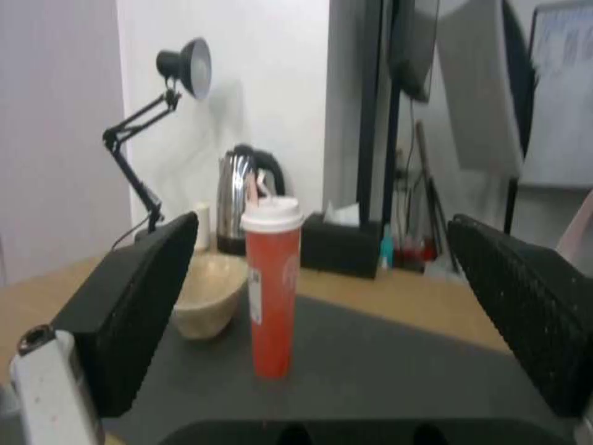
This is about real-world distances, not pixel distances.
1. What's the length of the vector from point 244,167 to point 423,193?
226.1 cm.
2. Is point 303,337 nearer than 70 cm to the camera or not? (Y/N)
Y.
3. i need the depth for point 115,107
115.2 cm.
